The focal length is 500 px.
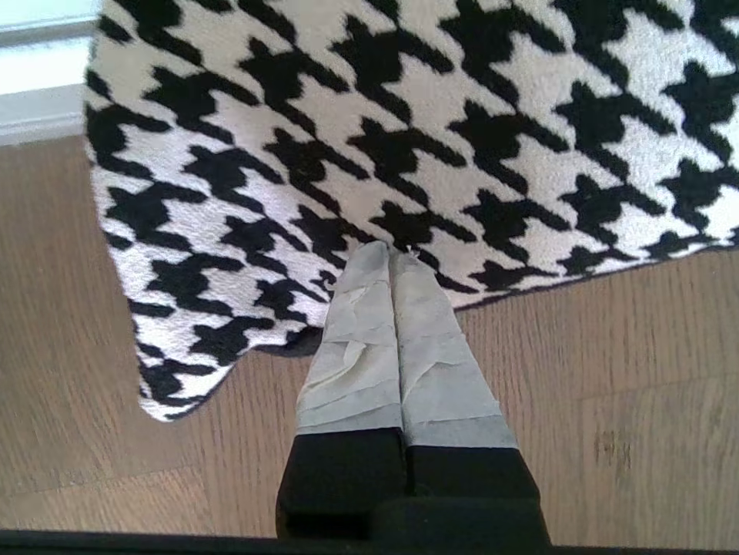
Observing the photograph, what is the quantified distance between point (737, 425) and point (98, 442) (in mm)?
484

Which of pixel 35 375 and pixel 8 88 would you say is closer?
pixel 8 88

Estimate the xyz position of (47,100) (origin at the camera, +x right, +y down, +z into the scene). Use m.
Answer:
(-0.153, -0.084, 0.228)

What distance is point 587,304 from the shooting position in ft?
1.178

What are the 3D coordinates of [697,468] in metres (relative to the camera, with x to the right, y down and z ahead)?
(0.265, 0.154, 0.418)

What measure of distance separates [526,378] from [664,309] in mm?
113

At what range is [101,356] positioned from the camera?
306mm

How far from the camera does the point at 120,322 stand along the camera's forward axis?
303 mm

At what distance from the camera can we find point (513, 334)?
1.156 feet

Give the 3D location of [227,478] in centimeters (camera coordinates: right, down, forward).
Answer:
(-9.8, 13.9, 33.9)

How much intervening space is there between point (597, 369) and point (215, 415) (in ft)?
0.896

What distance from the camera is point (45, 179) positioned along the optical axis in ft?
0.902

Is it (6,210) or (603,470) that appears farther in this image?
(603,470)

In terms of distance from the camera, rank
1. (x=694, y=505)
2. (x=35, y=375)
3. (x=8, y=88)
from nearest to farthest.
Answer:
(x=8, y=88)
(x=35, y=375)
(x=694, y=505)

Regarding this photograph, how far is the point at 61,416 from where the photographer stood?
1.016 ft

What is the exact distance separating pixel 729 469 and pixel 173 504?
440mm

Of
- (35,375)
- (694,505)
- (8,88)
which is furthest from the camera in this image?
(694,505)

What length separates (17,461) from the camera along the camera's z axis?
0.311 m

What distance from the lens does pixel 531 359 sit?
0.359 meters

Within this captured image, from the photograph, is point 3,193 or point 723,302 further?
point 723,302

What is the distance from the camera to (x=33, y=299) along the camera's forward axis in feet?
0.954

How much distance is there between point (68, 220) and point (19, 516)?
20.7 centimetres

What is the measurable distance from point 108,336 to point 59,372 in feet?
0.131
